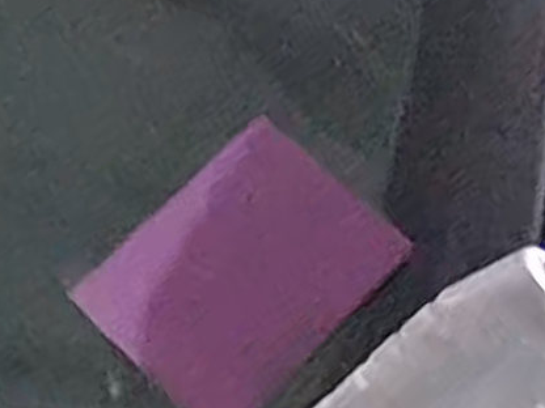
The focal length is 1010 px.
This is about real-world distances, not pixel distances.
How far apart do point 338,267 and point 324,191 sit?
40 mm

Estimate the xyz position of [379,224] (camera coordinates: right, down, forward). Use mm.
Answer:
(54, 10, 508)

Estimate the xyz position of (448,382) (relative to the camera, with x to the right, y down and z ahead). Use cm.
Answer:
(4.8, 4.9, 27.4)

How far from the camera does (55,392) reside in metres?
0.520

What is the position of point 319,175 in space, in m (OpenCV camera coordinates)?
(0.024, -0.014, 0.520)

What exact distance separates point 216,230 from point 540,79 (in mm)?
201

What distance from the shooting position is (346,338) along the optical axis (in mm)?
503

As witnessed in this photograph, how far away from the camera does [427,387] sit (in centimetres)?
27.6

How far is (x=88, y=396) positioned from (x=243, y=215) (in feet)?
0.397

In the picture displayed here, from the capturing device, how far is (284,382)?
19.90 inches

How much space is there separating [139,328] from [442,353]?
26.9 centimetres

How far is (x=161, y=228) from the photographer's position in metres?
0.537

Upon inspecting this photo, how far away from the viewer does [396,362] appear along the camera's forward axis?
27.9 cm

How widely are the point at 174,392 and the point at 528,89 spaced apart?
0.254 meters

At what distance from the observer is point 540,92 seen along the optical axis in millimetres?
558

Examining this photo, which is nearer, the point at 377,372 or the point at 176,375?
the point at 377,372

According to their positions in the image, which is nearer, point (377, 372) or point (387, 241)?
point (377, 372)

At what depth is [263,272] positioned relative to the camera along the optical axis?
518 millimetres

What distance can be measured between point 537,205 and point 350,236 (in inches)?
4.23

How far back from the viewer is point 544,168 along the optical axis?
540mm
